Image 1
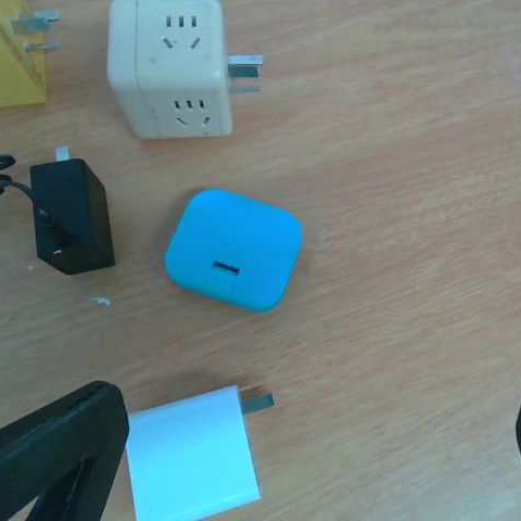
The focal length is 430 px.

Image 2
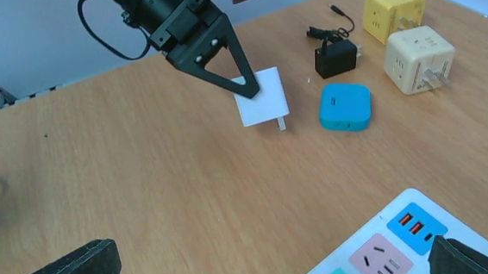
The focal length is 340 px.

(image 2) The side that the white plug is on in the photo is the right.
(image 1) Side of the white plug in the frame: left.
